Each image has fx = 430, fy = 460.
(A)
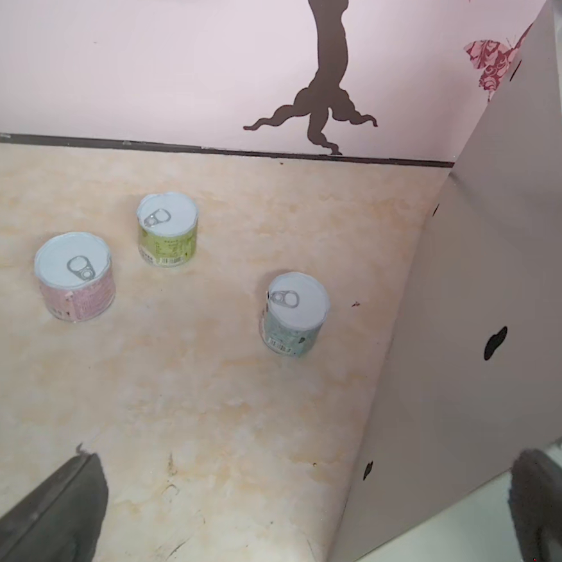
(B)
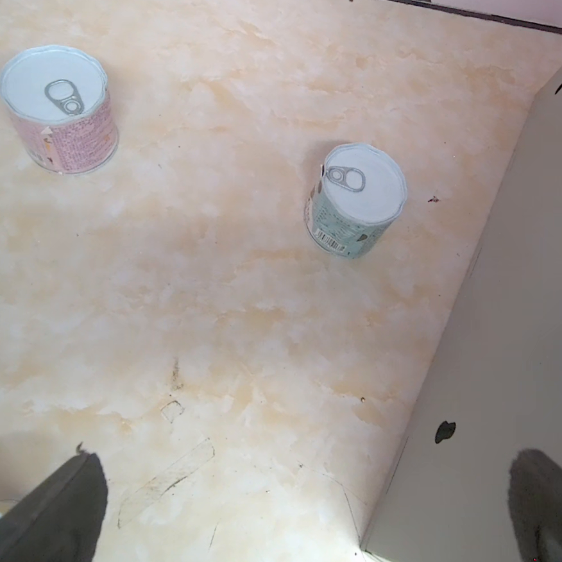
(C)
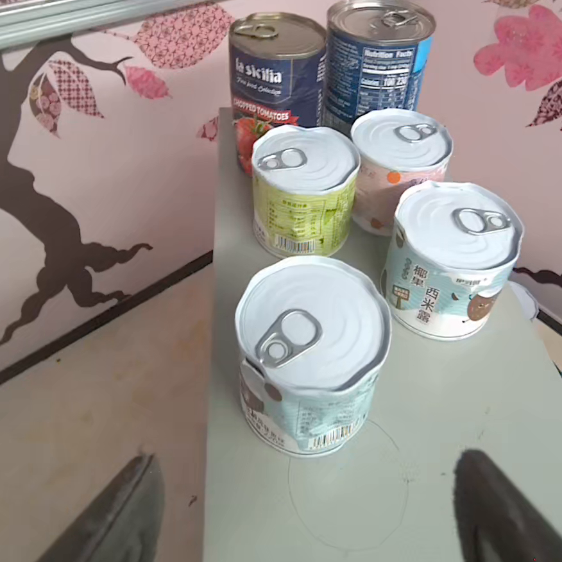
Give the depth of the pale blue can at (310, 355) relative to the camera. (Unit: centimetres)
roughly 19.4 cm
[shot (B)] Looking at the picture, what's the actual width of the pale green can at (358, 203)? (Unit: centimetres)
roughly 6.9 cm
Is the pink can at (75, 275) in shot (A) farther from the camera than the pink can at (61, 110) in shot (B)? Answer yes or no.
yes
